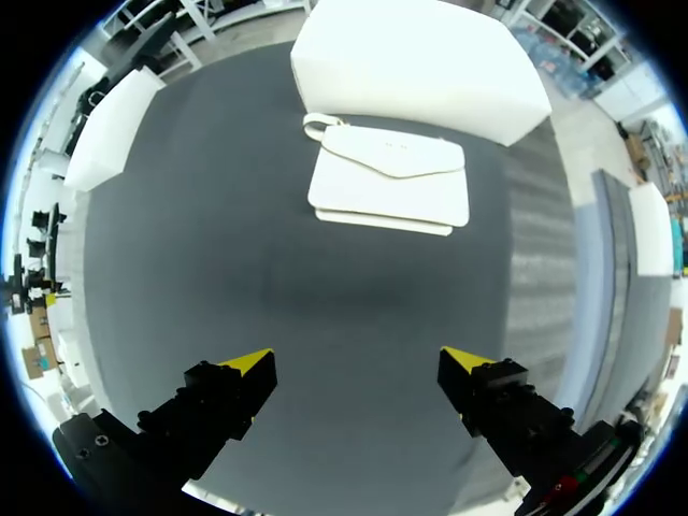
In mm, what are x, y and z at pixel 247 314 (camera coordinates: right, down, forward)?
(-165, 73, 316)

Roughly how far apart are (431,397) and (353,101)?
1.581 ft

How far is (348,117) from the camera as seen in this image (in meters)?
0.321

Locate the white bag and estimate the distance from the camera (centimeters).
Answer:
(389, 177), 25.8 centimeters

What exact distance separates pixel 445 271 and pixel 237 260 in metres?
0.314

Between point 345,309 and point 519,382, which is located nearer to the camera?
point 519,382

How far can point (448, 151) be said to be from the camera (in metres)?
0.262

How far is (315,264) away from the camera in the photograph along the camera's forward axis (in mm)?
317

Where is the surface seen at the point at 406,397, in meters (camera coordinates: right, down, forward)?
(0.080, 0.204, 0.309)

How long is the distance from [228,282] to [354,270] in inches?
7.82

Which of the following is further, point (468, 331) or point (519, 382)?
point (468, 331)

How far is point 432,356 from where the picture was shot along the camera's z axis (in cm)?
31.0

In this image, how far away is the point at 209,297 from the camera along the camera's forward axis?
1.043ft

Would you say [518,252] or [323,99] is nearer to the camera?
[323,99]

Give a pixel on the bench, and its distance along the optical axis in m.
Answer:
[323,306], 0.315 m

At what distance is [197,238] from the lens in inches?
12.62

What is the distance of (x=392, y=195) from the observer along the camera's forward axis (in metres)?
0.257

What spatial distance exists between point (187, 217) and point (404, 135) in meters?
0.383

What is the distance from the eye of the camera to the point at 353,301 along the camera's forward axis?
31.4cm
